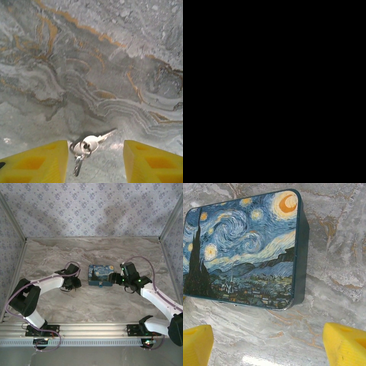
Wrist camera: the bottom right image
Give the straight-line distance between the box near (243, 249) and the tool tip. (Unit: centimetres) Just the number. 10.6
